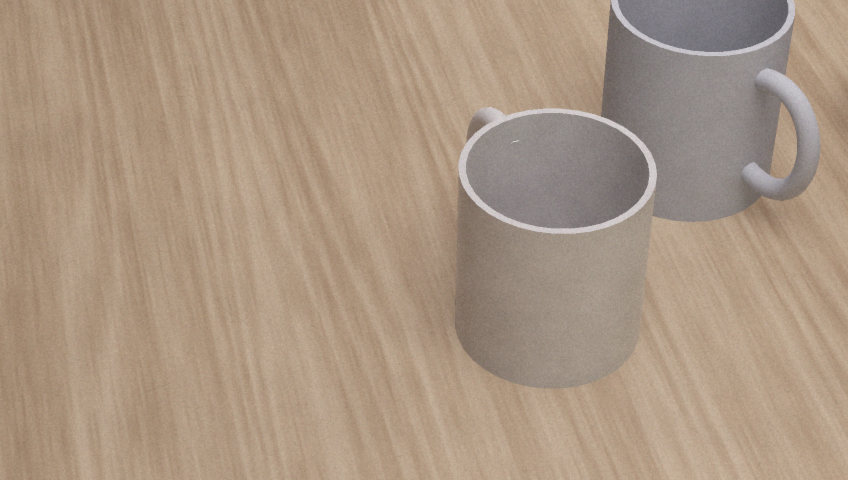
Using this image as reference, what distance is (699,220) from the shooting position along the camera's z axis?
0.91 meters

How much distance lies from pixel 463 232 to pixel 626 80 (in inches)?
4.87

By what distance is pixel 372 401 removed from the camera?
82.5 centimetres

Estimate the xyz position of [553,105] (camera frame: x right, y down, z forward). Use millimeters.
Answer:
(64, -67, 979)

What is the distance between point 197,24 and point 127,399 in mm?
271

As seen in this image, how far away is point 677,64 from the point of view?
0.86 m

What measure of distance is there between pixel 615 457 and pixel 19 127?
0.35 metres

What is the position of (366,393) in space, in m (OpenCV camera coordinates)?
(-0.024, 0.064, 0.829)

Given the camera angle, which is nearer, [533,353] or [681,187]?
[533,353]

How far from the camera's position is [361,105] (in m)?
0.98

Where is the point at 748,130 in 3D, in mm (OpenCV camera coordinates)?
(145, -49, 886)

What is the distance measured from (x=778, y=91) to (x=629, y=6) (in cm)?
9.1

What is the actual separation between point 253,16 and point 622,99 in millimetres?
236

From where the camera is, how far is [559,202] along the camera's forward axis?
2.838 feet

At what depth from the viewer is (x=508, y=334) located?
2.682ft

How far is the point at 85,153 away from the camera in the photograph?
3.110ft

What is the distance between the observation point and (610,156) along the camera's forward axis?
2.745 ft

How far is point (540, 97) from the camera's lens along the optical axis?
0.98 meters

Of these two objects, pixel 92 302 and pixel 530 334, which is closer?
pixel 530 334

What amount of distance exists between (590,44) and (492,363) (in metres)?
0.25
